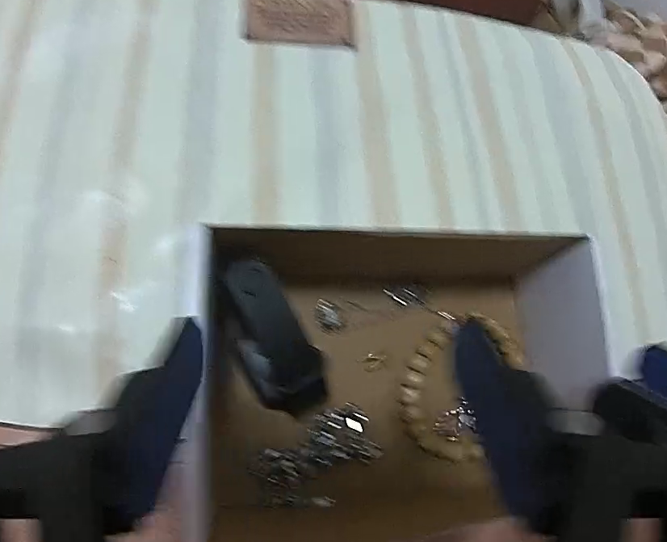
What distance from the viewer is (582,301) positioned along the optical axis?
21.9 cm

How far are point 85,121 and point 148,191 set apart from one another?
60 mm

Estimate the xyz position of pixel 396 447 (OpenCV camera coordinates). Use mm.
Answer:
(32, 91, 241)

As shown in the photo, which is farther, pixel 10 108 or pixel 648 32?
pixel 648 32

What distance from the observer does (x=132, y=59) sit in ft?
0.865

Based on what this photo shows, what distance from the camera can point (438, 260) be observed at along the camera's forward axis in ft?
0.760

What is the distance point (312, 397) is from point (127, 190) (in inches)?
5.64

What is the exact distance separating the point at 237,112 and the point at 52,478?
24.0 cm

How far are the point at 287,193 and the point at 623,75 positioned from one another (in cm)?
31.1

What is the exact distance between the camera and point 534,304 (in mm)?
259

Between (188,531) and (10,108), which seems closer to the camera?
(188,531)

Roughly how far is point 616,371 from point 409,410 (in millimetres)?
103

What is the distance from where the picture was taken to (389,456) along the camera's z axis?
23.9cm

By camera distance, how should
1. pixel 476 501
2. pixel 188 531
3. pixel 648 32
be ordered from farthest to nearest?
pixel 648 32 → pixel 476 501 → pixel 188 531

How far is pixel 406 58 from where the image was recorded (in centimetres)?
30.7

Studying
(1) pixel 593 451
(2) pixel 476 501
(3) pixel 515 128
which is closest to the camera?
(1) pixel 593 451

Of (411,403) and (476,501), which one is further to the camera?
(411,403)

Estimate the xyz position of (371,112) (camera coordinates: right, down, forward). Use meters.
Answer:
(0.024, -0.096, 0.289)

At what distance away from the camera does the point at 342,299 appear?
254 mm

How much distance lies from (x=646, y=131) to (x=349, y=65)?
251mm

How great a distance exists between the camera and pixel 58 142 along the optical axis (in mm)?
242

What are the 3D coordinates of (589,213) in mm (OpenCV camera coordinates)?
(175, -34, 306)

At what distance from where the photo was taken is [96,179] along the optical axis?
24.3 cm
